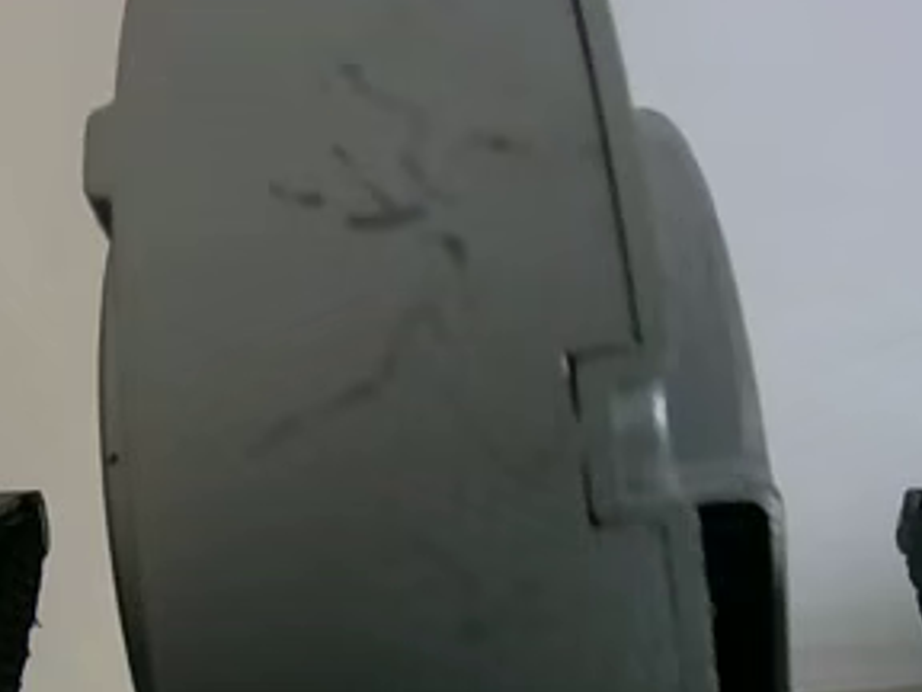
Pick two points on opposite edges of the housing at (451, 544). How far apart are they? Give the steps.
True size ≈ 4.1 cm
Endpoints: (120, 593), (776, 497)
Size in pixels = sqrt((776 - 120)^2 + (593 - 497)^2) = 663 px
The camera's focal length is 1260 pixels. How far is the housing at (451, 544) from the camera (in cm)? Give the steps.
Distance = focal length * true size / size in pixels = 1260 * 4.1 / 663 = 7.8 cm
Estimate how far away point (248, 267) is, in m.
0.080
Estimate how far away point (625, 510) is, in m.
0.068
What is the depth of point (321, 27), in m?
0.089
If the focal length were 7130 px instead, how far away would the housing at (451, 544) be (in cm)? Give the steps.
Distance = focal length * true size / size in pixels = 7130 * 4.1 / 663 = 44.1 cm
